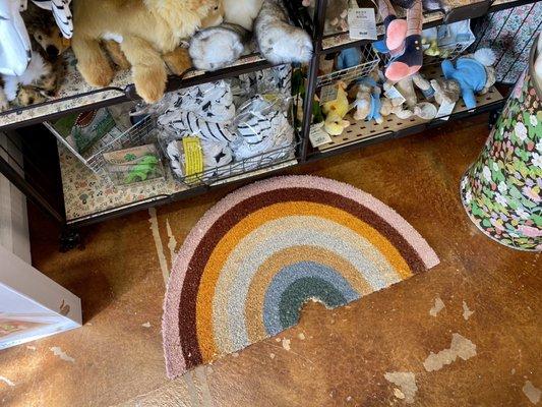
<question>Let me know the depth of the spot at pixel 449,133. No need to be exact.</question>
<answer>About 249 centimeters.</answer>
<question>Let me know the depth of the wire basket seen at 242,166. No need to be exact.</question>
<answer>About 226 centimeters.</answer>
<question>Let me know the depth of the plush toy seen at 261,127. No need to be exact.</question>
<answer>About 214 centimeters.</answer>
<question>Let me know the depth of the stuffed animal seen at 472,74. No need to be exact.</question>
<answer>About 233 centimeters.</answer>
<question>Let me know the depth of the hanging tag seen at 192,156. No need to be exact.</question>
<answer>About 217 centimeters.</answer>
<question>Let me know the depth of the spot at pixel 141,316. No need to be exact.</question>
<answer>About 221 centimeters.</answer>
